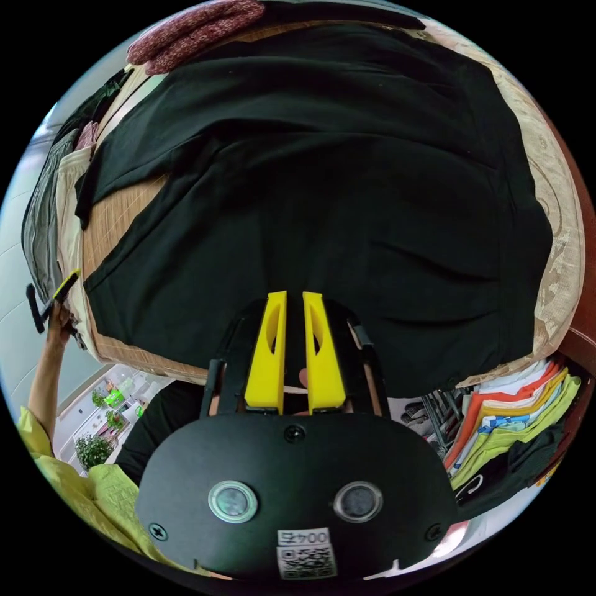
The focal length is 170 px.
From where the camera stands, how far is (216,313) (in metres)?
0.196

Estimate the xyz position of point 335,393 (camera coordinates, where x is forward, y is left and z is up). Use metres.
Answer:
(0.062, -0.014, -0.036)

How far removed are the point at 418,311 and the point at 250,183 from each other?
0.209 metres

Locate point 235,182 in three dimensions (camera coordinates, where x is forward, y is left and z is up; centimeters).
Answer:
(14.2, 6.4, 12.0)

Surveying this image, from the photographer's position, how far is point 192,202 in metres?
0.154

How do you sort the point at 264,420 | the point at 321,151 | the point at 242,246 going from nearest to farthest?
the point at 264,420
the point at 321,151
the point at 242,246

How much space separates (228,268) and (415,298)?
19.6 cm

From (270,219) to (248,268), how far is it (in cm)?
5.5

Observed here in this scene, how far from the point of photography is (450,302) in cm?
13.8

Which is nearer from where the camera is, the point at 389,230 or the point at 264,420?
the point at 264,420

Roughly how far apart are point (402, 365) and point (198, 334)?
26.0 cm

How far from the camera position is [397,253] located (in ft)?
0.468

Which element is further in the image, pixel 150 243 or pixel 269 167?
pixel 150 243

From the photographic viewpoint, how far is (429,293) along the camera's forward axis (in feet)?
0.473

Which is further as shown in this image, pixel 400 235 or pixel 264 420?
pixel 400 235

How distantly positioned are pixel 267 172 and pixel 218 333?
0.188m

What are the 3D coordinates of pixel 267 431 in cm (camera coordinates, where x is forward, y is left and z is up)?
(4.5, 1.0, -4.0)

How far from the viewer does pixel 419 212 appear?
12.4 cm

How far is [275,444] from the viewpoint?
0.042 meters

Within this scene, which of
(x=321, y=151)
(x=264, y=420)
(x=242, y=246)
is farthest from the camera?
(x=242, y=246)

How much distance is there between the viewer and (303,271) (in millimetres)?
166

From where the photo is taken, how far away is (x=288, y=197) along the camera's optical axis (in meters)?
0.144

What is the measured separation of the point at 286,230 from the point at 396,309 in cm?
13.3
